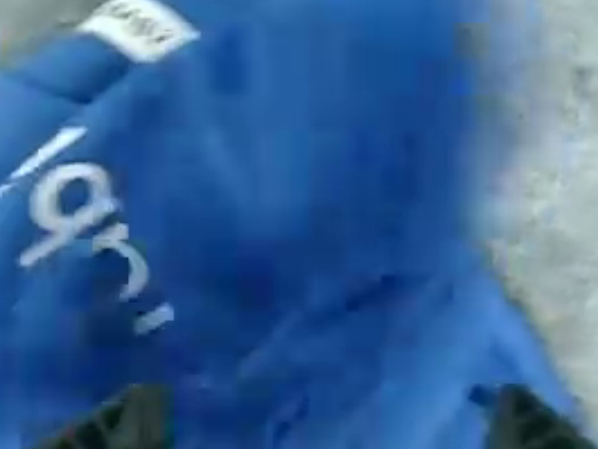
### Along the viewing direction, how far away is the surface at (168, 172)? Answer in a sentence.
The surface at (168, 172) appears at a camera distance of 18.1cm.

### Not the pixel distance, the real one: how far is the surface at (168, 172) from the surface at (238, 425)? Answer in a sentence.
The surface at (168, 172) and the surface at (238, 425) are 4.8cm apart.

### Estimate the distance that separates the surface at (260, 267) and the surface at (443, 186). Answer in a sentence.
Measured in 3D, the distance from the surface at (260, 267) to the surface at (443, 186) is 3.7cm.

